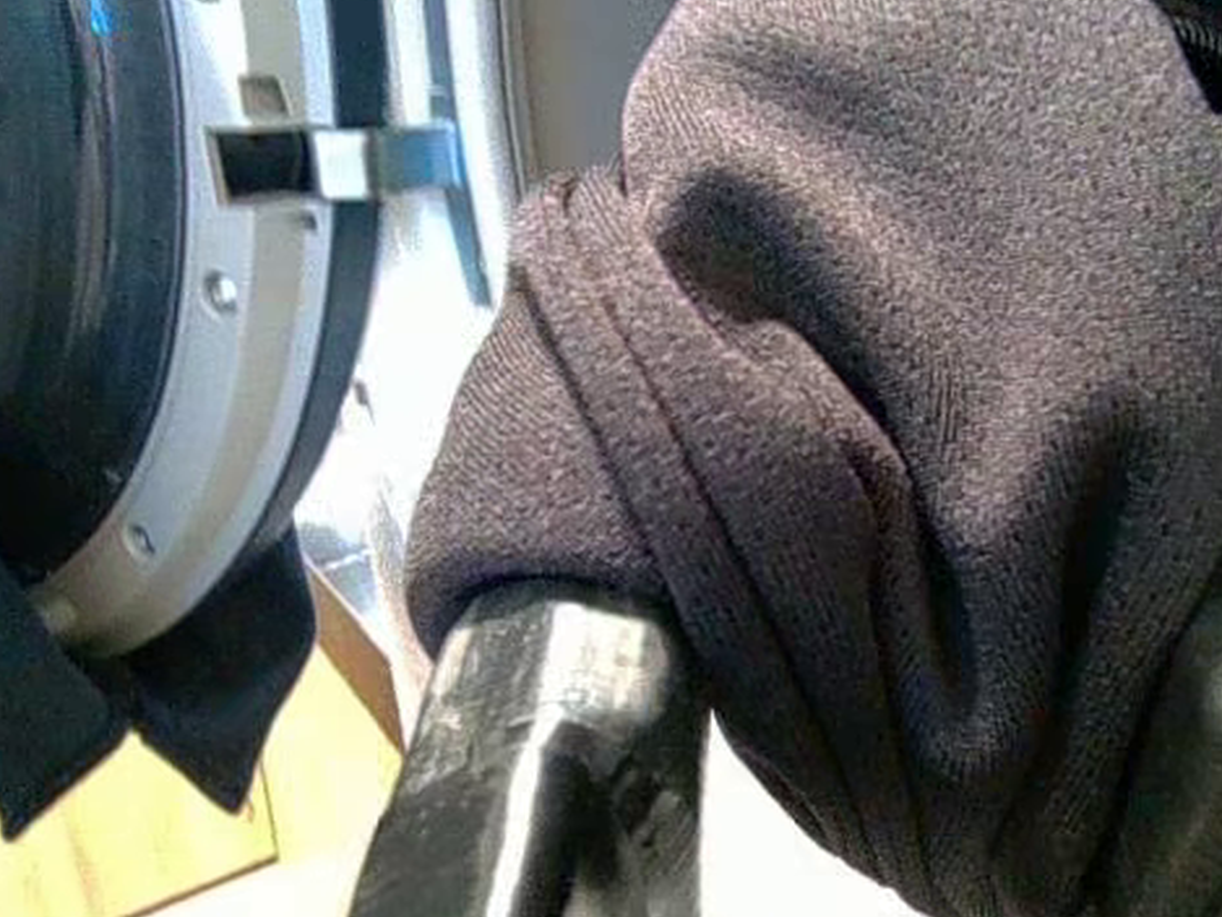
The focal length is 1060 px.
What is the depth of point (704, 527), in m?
0.06
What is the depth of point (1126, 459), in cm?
6.2
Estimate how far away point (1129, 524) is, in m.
0.06
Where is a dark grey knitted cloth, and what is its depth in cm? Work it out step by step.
Pixel: (923, 334)
Edge pixels: (723, 721), (1155, 8)
Span in the image = √((1155 − 723)² + (721 − 8)²) = 834 px
Actual span ≈ 5.2 cm
Depth = focal length × actual span ÷ span in the image = 1060 × 5.2 ÷ 834 = 6.6 cm
